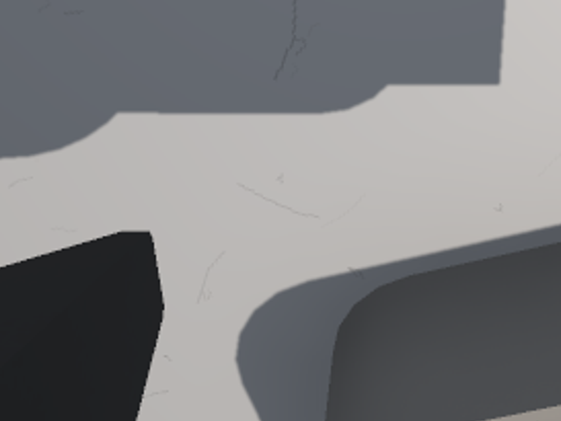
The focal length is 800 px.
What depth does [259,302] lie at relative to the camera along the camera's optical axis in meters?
0.209

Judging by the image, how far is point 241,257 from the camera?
0.203m

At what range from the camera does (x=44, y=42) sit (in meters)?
0.179

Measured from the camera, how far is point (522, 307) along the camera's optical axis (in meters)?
0.174

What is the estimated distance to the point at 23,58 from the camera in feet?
0.596

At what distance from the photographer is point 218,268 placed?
205mm

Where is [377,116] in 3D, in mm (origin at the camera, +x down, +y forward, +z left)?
(-21, 177, -22)

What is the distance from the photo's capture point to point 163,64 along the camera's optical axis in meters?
0.178

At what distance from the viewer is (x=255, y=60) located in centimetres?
17.4

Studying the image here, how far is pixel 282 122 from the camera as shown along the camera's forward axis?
181mm
